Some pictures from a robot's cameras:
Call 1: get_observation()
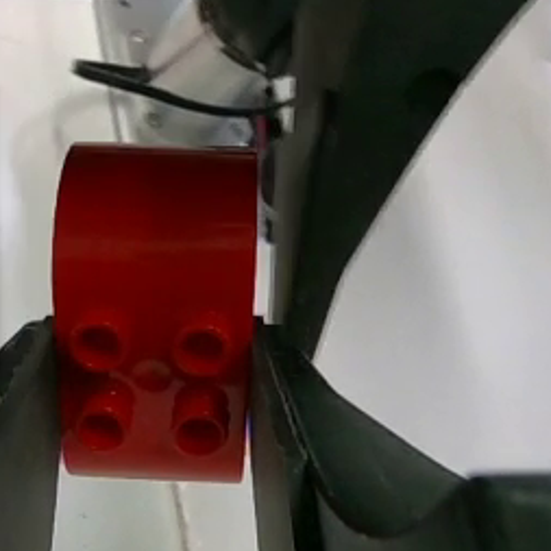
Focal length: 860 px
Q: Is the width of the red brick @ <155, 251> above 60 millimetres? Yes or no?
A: no
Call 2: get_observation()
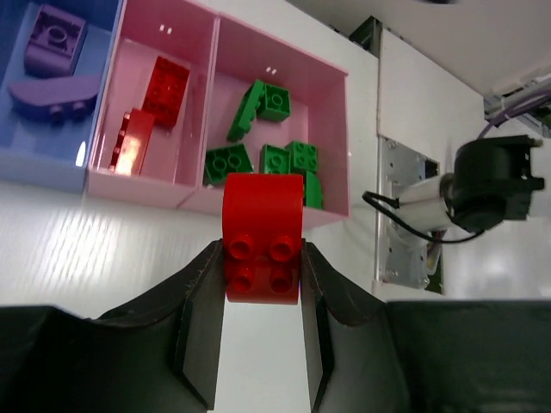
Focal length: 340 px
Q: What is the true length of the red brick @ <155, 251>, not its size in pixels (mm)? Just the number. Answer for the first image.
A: 57
